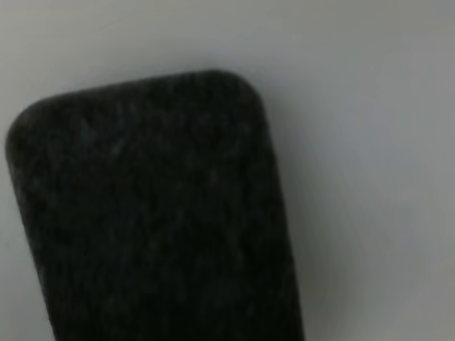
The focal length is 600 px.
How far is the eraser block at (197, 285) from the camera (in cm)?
11.3
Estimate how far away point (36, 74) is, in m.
0.112
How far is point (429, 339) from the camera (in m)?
0.144
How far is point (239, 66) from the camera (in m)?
0.119
